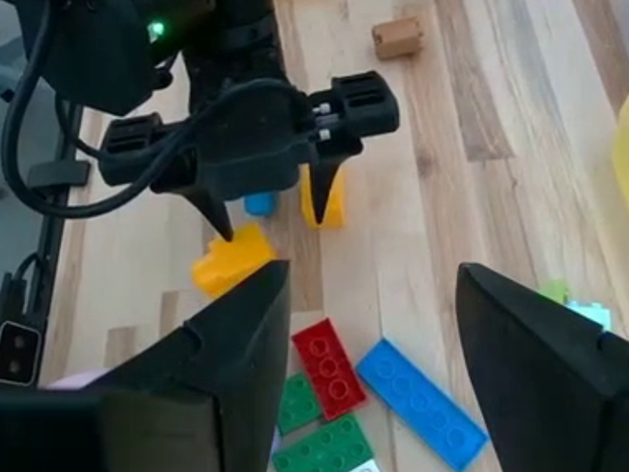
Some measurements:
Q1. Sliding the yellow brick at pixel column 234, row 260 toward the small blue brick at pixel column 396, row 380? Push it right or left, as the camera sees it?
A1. right

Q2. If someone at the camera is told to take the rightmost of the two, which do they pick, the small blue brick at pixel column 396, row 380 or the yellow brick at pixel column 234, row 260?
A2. the small blue brick

